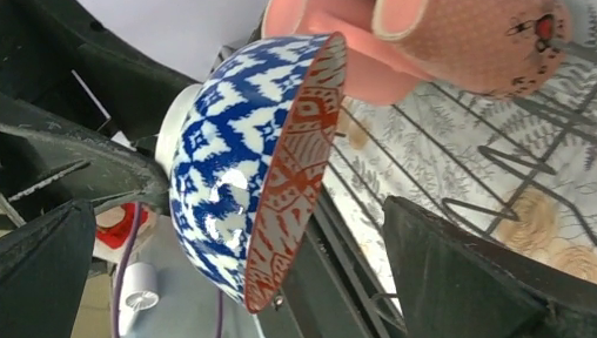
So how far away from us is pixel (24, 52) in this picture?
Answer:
0.240m
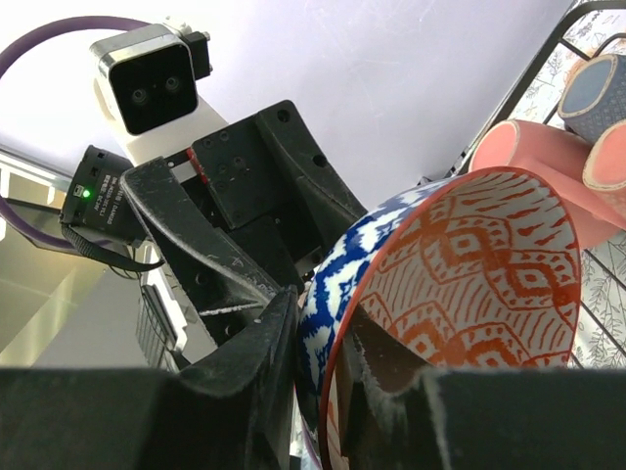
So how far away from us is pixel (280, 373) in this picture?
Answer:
0.082m
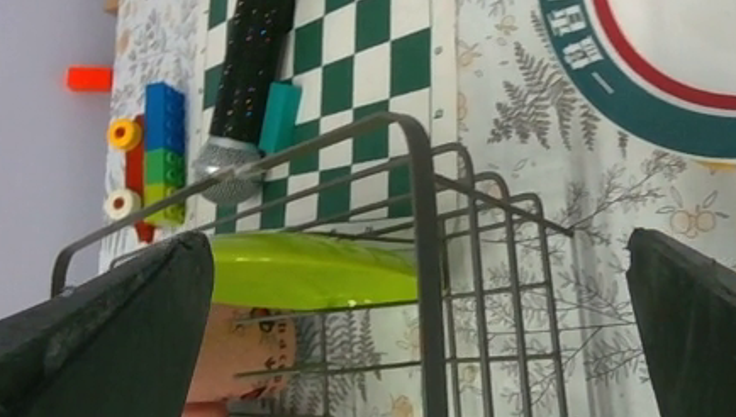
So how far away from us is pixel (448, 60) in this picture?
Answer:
0.409m
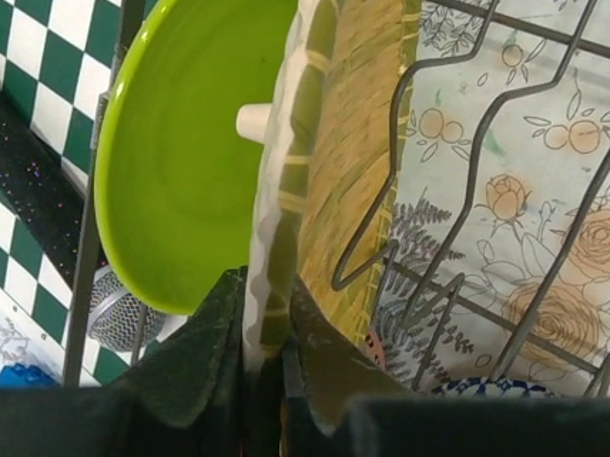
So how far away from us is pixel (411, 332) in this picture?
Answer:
0.300m
